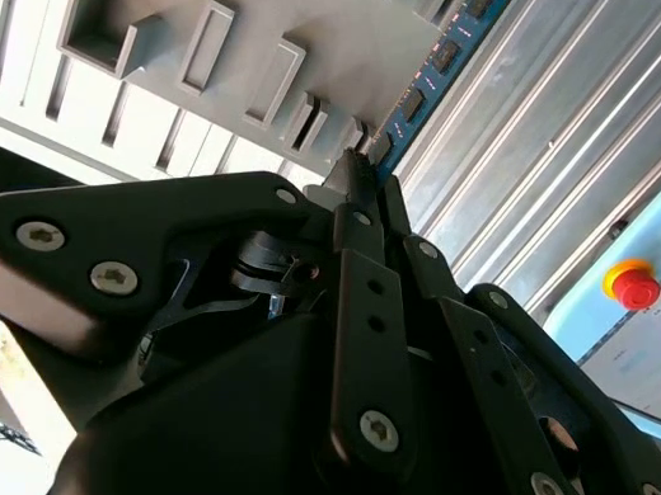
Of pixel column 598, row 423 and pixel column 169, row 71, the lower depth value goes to pixel column 598, row 423.
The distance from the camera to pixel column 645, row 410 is 45.1 centimetres.
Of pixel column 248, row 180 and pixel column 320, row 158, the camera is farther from pixel column 320, row 158.
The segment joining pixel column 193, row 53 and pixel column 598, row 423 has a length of 28.7 centimetres.
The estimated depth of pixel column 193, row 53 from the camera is 30.1 centimetres.
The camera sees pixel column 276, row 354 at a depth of 8.1 centimetres.
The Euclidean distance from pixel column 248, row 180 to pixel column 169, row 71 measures 24.0 centimetres.
